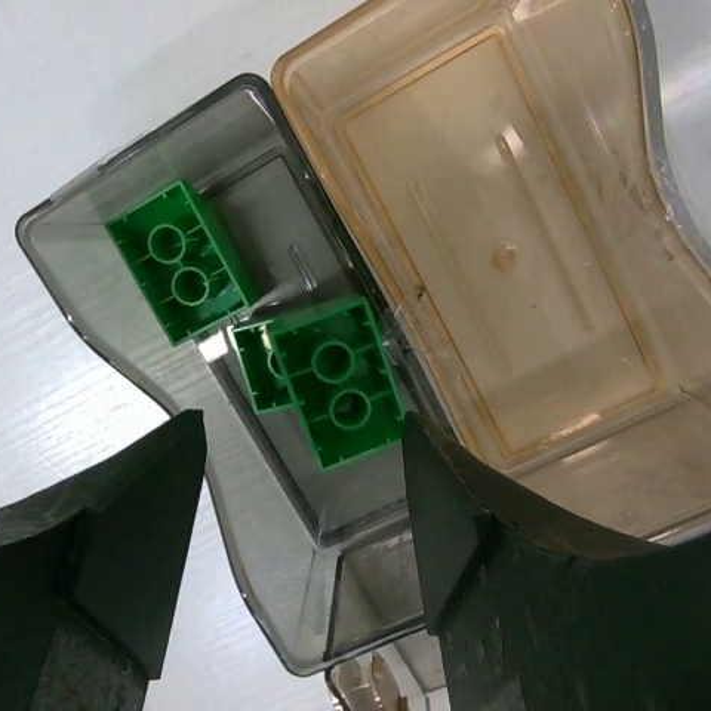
- How far left or right of the fingertips is the green brick @ x=174, y=245? I need it in cm.
= 4.7 left
- Quick one: depth of the green brick @ x=174, y=245? I need it in cm. Digits only.
= 20.2
